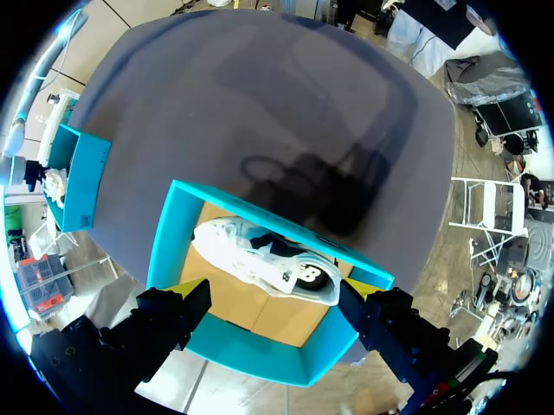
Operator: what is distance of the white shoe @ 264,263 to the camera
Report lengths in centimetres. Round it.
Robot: 27 cm, roughly.
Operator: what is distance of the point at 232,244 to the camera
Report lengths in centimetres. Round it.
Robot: 29 cm, roughly.
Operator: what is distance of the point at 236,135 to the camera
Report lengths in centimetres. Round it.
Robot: 37 cm, roughly.
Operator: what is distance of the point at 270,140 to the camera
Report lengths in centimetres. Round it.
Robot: 37 cm, roughly.
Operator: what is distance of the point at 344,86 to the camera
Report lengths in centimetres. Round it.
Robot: 35 cm, roughly.
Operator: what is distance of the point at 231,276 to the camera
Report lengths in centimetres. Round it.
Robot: 38 cm, roughly.
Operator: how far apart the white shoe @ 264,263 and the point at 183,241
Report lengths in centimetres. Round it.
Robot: I get 19 cm.
